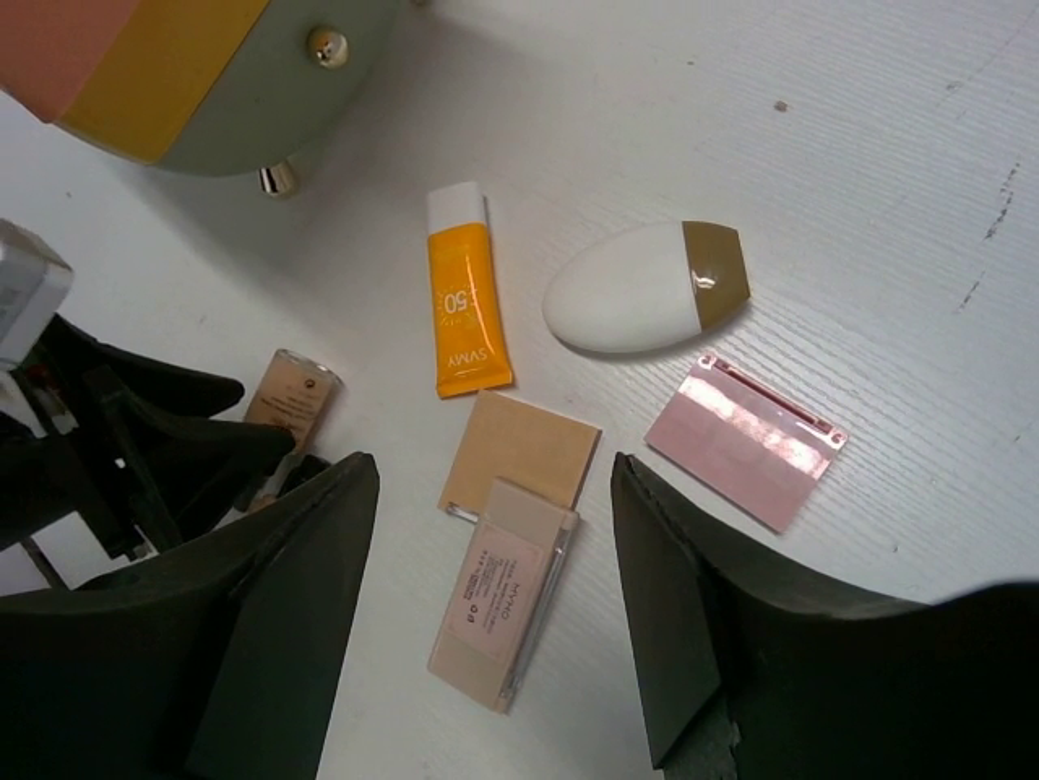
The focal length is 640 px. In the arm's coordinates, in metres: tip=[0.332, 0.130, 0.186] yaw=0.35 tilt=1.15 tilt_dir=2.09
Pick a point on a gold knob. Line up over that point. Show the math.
Gold knob: pixel (327, 44)
Going straight down, the gripper lands at: (629, 512)
Offset right in the image ≈ -0.148 m
Offset up in the image ≈ 0.253 m
Image right, in the arm's axes = (cos(yaw), sin(yaw)) = (cos(0.35), sin(0.35)) = (0.939, 0.343)
Image up, in the arm's axes = (-sin(yaw), cos(yaw)) = (-0.343, 0.939)
Move = offset right × image right + offset up × image up = -0.148 × (0.939, 0.343) + 0.253 × (-0.343, 0.939) = (-0.226, 0.187) m
New position = tip + move = (0.332, 0.130) + (-0.226, 0.187) = (0.106, 0.317) m
Length of the move = √((-0.226)² + 0.187²) = 0.293 m
Lined up before the move (within 0.02 m)? 0.293 ≥ 0.02, so no
